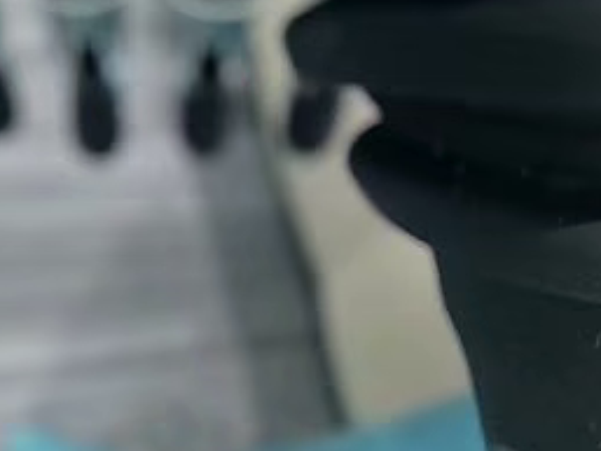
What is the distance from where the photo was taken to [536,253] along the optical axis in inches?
3.03

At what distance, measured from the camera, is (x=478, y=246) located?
8.1 cm

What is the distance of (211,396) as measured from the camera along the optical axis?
591mm

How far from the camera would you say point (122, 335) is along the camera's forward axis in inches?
22.78

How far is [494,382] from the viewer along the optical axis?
0.101 m

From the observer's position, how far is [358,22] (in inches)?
3.04

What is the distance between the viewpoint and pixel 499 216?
0.256ft

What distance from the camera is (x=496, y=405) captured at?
105mm

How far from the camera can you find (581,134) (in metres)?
0.073
